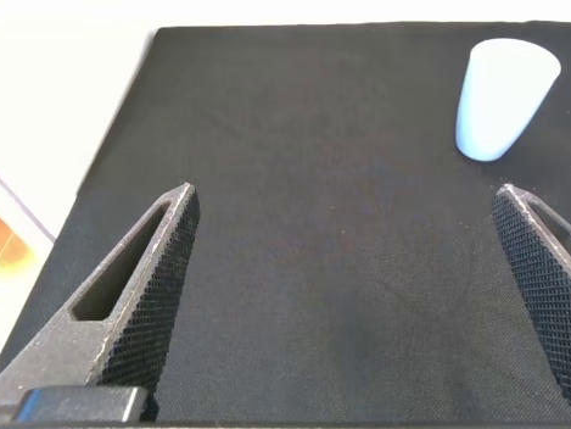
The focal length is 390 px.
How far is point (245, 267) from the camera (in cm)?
33.2
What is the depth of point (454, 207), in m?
0.375
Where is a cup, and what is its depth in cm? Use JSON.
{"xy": [513, 72], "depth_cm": 37.6}
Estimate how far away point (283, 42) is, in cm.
56.5
